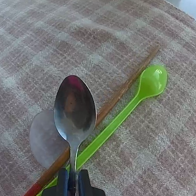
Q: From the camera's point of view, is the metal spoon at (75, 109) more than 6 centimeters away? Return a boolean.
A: True
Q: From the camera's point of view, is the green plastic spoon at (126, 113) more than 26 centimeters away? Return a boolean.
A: False
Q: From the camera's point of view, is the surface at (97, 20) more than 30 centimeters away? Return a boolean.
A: False
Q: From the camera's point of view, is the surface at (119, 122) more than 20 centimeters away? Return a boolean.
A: False
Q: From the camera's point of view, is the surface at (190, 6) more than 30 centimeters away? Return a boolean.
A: False
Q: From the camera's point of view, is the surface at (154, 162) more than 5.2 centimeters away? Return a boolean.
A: True
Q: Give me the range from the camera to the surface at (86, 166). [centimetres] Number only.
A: 12.8
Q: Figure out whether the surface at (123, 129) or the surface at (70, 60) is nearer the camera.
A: surface at (123, 129)
